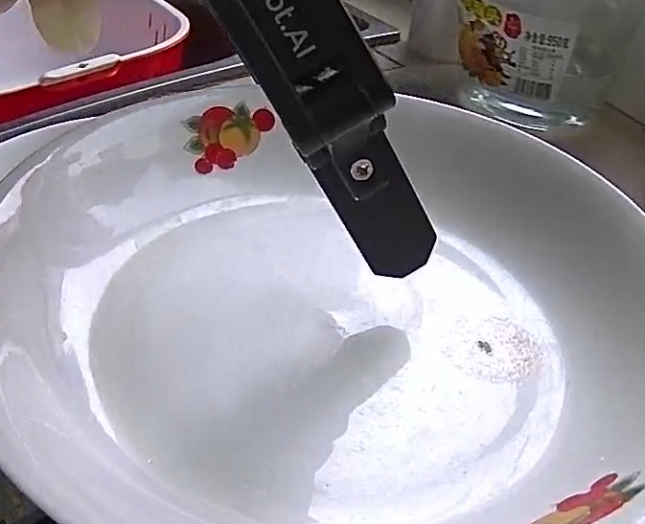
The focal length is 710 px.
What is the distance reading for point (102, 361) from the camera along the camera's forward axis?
0.498 feet

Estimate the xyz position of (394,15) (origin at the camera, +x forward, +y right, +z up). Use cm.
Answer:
(57.0, 5.8, 20.6)

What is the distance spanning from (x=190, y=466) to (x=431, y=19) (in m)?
0.43

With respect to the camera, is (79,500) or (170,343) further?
(170,343)

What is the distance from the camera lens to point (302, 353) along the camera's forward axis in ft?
0.54

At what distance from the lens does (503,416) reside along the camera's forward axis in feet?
0.50

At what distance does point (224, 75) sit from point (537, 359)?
0.34 meters

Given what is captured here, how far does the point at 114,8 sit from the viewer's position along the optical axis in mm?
582

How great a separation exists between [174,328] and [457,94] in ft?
1.11

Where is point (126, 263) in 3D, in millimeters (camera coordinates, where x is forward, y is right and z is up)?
(177, -50, 0)

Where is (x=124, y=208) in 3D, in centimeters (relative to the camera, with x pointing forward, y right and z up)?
(18.6, -5.3, 1.5)

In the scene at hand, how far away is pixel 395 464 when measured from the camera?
143 mm

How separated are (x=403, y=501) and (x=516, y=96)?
0.33 metres

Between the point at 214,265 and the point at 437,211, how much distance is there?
68 millimetres

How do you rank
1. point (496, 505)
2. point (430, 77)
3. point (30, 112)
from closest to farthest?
point (496, 505), point (30, 112), point (430, 77)

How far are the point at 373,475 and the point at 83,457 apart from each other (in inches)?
2.28

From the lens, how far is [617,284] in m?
0.17

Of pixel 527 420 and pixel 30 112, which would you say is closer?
pixel 527 420

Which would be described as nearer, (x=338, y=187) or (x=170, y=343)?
(x=338, y=187)

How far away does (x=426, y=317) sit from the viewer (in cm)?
17.6

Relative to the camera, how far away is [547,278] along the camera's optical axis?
0.18 m

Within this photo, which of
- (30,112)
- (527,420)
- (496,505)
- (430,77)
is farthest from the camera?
(430,77)

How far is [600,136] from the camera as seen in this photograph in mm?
432
